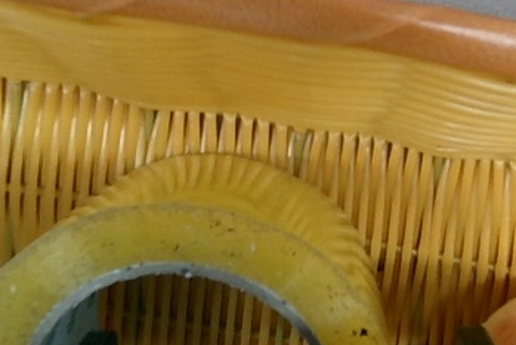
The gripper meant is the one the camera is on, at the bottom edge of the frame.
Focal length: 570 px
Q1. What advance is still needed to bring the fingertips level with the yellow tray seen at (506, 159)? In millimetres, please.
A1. The yellow tray is 16 mm ahead.

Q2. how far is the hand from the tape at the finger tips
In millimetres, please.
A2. About 53 mm from the tape.

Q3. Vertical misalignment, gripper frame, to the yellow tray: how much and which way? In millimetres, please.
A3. Looks like 49 mm up.

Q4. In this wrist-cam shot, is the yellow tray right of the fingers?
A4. yes

